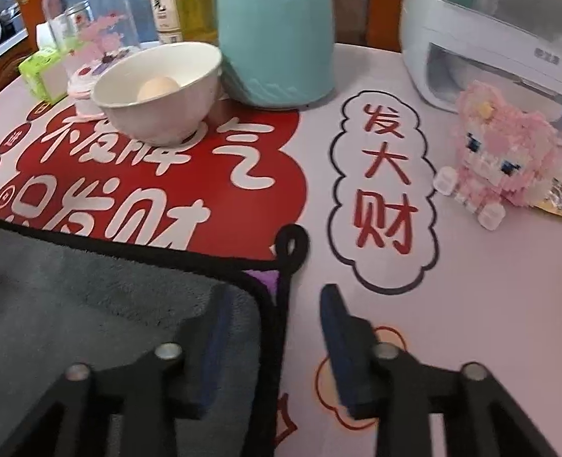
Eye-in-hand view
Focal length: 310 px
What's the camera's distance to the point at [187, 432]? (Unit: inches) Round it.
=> 5 in
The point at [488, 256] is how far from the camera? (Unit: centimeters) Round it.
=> 18 cm
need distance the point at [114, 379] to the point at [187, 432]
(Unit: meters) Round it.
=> 0.08 m
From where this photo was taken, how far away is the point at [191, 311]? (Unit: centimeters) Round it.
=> 15 cm
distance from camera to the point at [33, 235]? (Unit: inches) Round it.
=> 7 in
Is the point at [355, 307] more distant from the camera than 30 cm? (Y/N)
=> N
